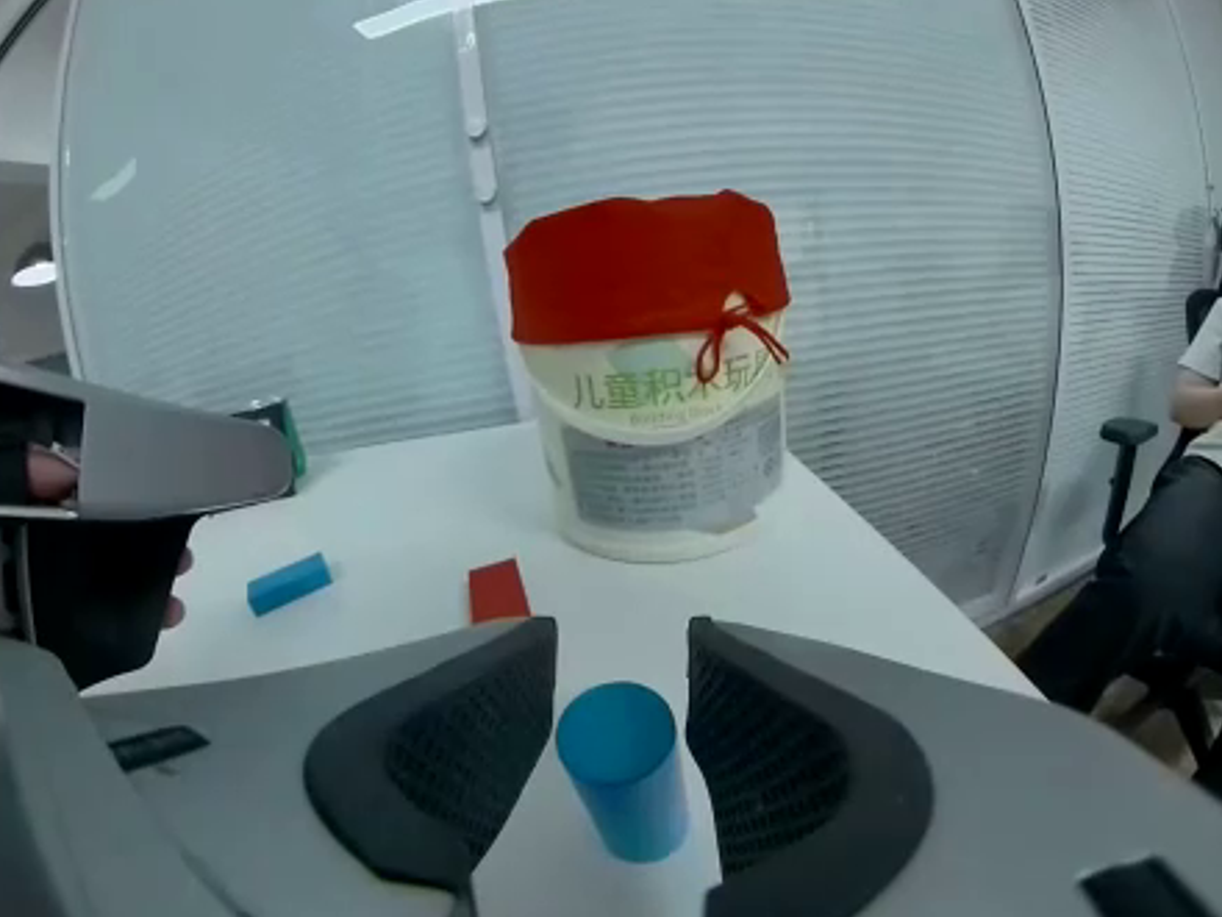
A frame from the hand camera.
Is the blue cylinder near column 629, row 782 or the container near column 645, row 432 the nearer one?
the blue cylinder
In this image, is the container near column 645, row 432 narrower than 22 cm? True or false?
true
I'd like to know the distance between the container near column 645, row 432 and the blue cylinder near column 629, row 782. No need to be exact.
about 15 cm
